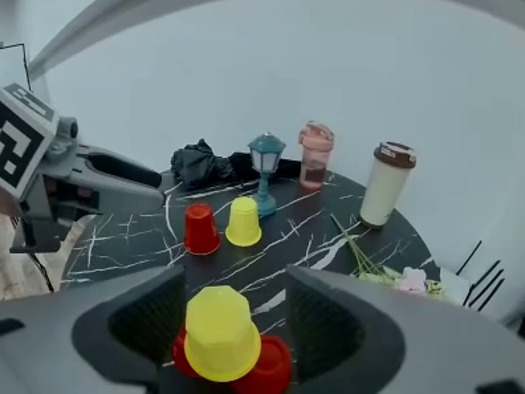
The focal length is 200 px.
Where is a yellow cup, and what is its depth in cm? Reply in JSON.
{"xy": [243, 231], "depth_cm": 37.4}
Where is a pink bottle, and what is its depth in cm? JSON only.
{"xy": [317, 139], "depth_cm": 50.7}
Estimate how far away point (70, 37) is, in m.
1.172
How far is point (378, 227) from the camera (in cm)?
39.9
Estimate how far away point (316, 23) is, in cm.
51.7
